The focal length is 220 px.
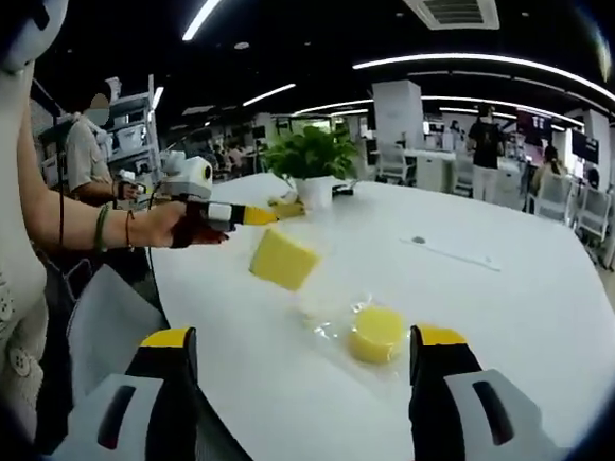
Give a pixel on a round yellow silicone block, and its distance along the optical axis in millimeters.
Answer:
(375,334), 266 millimeters

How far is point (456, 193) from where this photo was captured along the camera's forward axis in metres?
2.600

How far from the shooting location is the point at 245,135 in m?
5.277

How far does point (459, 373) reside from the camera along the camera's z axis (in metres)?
0.057

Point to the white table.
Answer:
(513,331)

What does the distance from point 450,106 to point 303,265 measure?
252.15 inches

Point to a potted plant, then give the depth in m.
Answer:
(317, 161), 0.780 m

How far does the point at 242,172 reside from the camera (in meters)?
5.267

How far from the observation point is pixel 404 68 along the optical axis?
3.770 m

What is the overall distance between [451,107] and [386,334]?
252.25 inches

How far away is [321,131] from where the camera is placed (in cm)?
75.3

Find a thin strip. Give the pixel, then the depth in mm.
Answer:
[455,254], 474 mm

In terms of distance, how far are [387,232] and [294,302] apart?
37.0 centimetres

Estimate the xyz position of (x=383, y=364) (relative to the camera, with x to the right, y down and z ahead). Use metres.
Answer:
(0.105, 0.183, 0.255)

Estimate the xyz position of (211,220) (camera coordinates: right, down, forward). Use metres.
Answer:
(-0.136, -0.014, 0.297)

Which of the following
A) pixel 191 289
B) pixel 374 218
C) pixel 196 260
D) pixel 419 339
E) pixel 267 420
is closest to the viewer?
pixel 419 339

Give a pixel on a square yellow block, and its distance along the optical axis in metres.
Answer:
(283, 259), 0.299 metres

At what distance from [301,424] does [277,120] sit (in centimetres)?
603.7

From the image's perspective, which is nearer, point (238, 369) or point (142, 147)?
point (238, 369)

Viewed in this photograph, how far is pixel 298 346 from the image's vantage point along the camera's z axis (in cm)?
30.4

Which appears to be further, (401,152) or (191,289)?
(401,152)

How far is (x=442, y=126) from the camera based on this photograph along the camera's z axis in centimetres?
454.9
